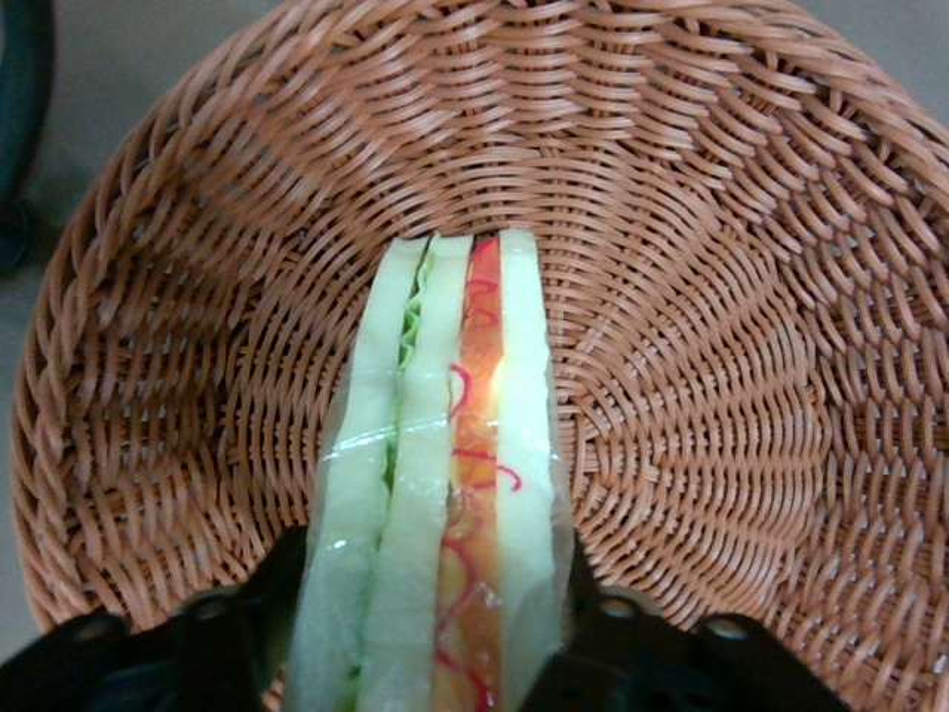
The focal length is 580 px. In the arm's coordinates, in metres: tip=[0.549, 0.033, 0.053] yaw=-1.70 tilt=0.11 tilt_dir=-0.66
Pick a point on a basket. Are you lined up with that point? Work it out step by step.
Basket: at (712, 223)
Where the gripper would land: (435, 547)
Error right in the picture ≈ 0.096 m
Error up in the picture ≈ 0.097 m
Picture right, in the arm's axes = (cos(yaw), sin(yaw)) = (cos(-1.70), sin(-1.70)) = (-0.129, -0.992)
Picture up, in the arm's axes = (-sin(yaw), cos(yaw)) = (0.992, -0.129)
Move = error right × picture right + error up × picture up = 0.096 × (-0.129, -0.992) + 0.097 × (0.992, -0.129) = (0.084, -0.108) m
New position = tip + move = (0.549, 0.033) + (0.084, -0.108) = (0.633, -0.075) m
Distance to move = √(0.084² + (-0.108)²) = 0.137 m
Lined up (within 0.02 m)? 0.137 ≥ 0.02, so no
